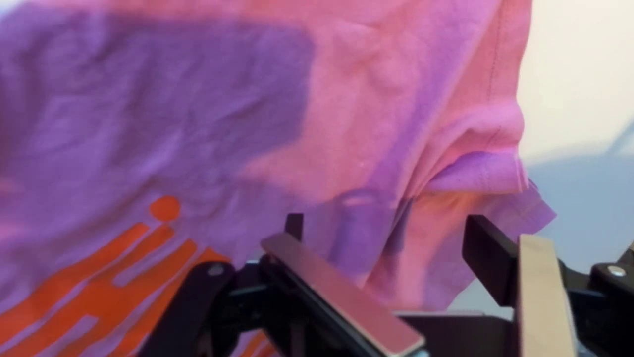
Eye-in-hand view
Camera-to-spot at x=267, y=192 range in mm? 166 mm
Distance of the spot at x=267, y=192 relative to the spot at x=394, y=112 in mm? 69 mm
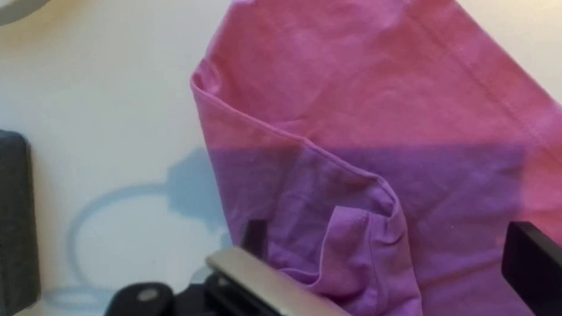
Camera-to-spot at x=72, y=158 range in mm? 295 mm
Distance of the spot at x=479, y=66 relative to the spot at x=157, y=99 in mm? 176 mm
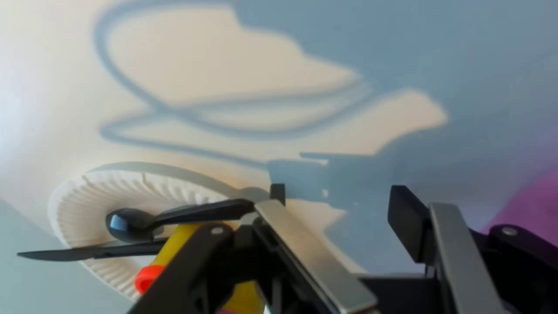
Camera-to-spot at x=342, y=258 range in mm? 229 mm
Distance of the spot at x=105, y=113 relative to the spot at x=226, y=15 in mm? 102 mm
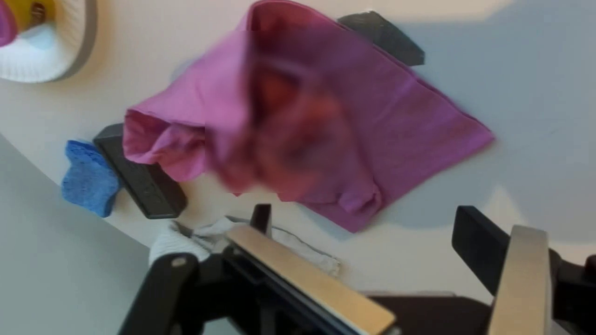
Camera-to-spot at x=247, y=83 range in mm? 300 mm
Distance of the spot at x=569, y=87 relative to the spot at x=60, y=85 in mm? 472 mm
